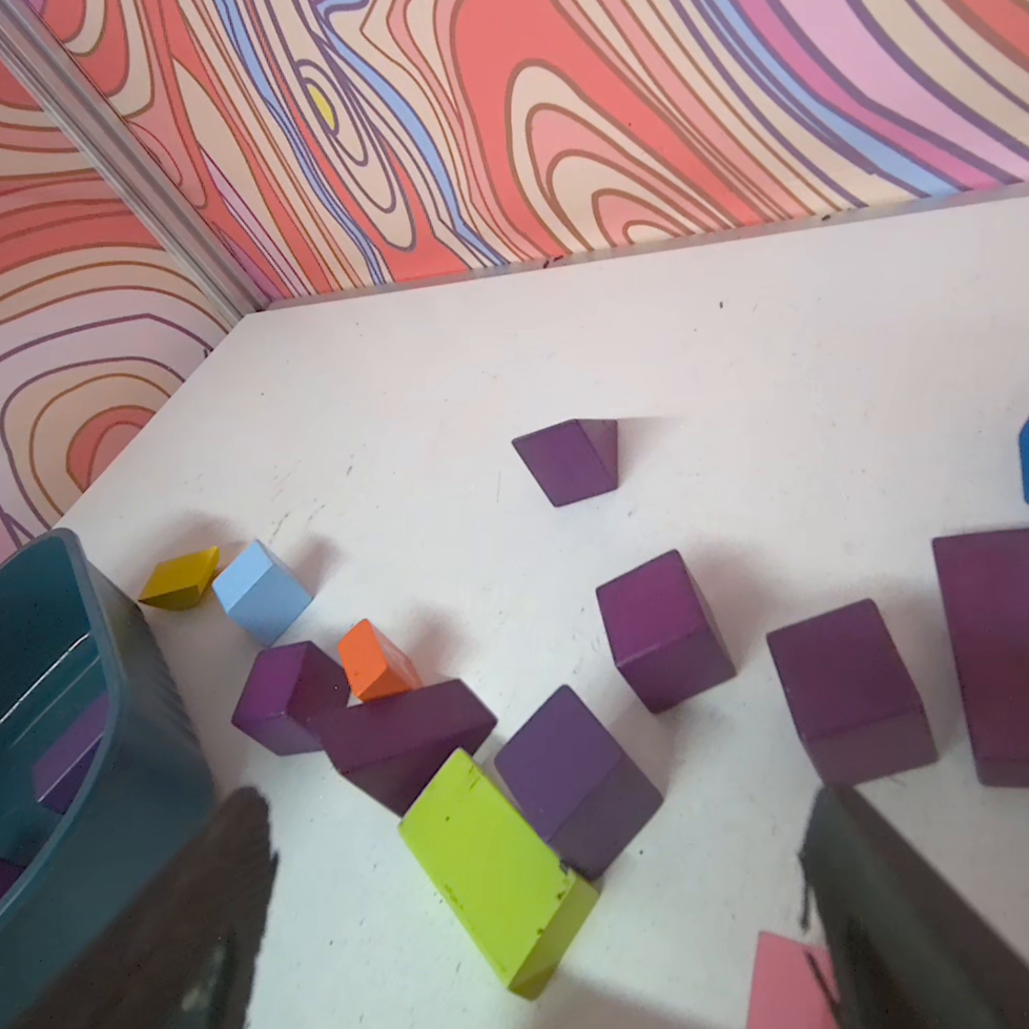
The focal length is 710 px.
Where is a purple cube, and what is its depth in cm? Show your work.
Pixel: (847, 684)
Endpoints: (792, 717), (910, 676)
Size in the image = √((910 - 792)² + (717 - 676)²) = 125 px
Physical size ≈ 2.9 cm
Depth = focal length × physical size / size in the image = 710 × 2.9 / 125 = 16.5 cm
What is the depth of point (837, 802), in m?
0.088
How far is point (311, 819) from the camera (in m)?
0.267
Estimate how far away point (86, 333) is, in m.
0.663
